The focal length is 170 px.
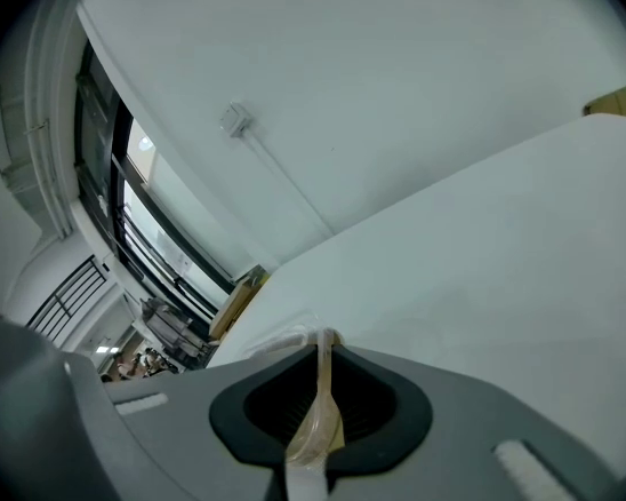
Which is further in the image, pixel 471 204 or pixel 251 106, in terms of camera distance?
pixel 251 106

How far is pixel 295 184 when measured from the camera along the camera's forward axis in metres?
0.55

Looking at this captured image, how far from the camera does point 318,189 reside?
1.759ft

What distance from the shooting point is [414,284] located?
0.670 feet

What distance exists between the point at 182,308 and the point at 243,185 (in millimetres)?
2908

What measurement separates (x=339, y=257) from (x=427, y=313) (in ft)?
0.90

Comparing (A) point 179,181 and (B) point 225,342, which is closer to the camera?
(B) point 225,342

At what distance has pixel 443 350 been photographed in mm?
118

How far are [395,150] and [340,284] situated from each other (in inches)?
15.22

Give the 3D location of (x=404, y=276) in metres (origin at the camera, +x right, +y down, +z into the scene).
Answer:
(0.134, 0.037, 0.228)

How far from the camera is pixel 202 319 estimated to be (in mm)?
2557

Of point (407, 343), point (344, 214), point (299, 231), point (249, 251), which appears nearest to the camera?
point (407, 343)

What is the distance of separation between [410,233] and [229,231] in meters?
0.71

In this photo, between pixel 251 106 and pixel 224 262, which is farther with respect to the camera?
pixel 224 262

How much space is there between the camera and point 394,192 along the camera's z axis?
1.524 ft

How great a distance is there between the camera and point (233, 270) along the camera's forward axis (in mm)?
1569

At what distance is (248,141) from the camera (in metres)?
0.51

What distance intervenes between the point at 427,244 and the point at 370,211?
301 millimetres

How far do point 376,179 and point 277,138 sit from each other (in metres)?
0.33

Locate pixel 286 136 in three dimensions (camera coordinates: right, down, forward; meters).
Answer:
(-0.084, -0.346, 0.470)

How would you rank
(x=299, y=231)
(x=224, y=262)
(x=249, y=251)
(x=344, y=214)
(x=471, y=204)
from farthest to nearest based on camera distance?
(x=224, y=262) > (x=249, y=251) > (x=299, y=231) > (x=344, y=214) > (x=471, y=204)

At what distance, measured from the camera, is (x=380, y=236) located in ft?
1.19

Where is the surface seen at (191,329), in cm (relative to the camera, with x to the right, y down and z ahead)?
(-221.6, 140.1, 255.8)
